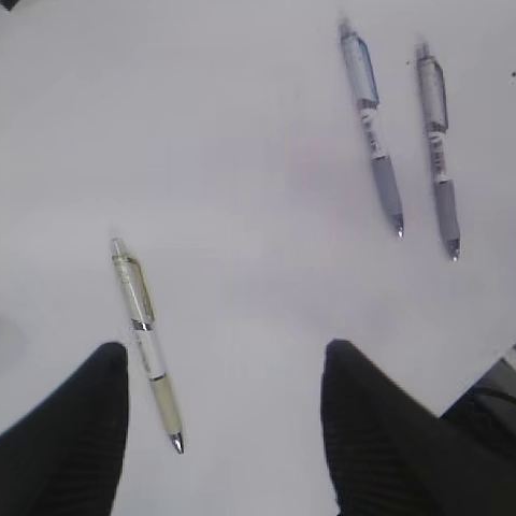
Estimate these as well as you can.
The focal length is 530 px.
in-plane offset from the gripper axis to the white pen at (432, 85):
right by 14 cm / up by 4 cm
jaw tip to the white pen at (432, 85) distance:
30 cm
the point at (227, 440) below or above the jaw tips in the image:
below
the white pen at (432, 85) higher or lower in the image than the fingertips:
higher
